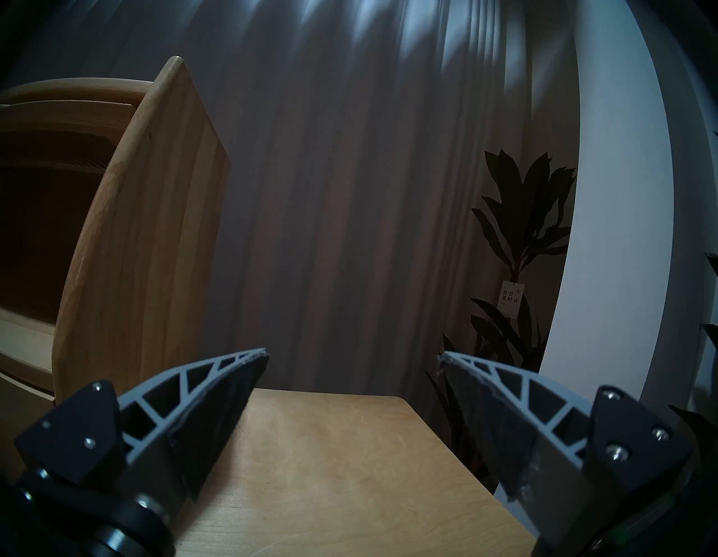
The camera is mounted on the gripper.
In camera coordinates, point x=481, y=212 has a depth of 116.6 cm.
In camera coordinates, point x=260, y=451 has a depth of 35.2 cm.
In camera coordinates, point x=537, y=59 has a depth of 141.9 cm.
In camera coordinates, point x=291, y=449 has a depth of 37.0 cm.
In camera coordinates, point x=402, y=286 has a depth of 122.7 cm.
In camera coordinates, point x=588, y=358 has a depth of 48.3 cm.
